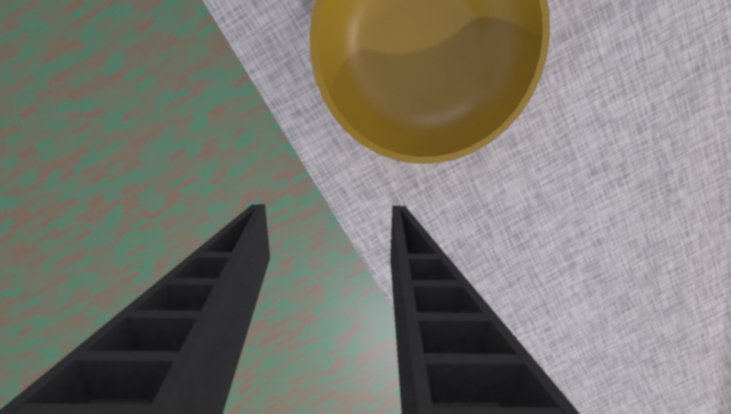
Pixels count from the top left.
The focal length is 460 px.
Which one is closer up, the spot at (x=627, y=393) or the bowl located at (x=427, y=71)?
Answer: bowl located at (x=427, y=71)
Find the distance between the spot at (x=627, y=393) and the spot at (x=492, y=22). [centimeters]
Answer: 23.6
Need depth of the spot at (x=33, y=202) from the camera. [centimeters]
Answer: 89.5
